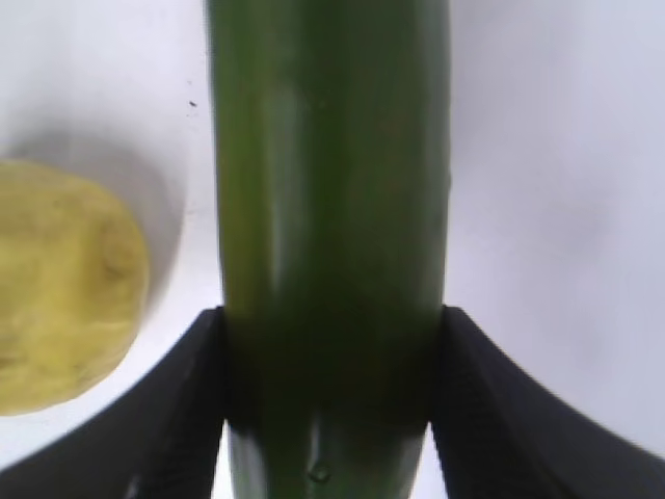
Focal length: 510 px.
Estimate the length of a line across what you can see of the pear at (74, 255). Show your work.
Real size ≈ 6.5 cm
Endpoints: (74, 175), (74, 397)
Size in pixels = 397 - 175 = 222 px
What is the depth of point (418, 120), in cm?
9.0
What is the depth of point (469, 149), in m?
0.174
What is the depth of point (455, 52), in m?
0.169
